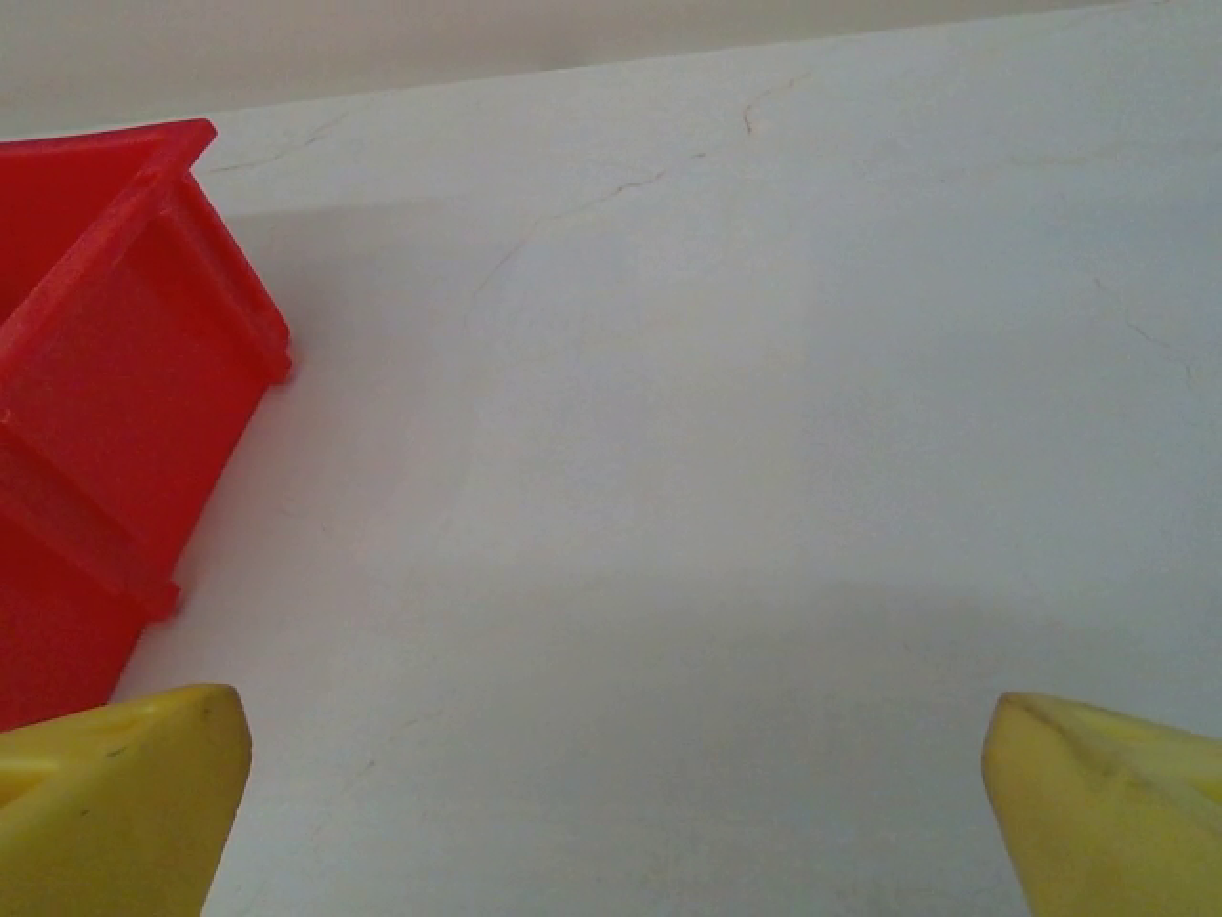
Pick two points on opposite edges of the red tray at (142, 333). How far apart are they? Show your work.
Physical size ≈ 14.4 cm
Edge pixels: (145, 128), (145, 623)
Size in the image = 623 - 128 = 495 px
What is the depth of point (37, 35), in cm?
42.0
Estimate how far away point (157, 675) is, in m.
0.194
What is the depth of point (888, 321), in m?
0.232
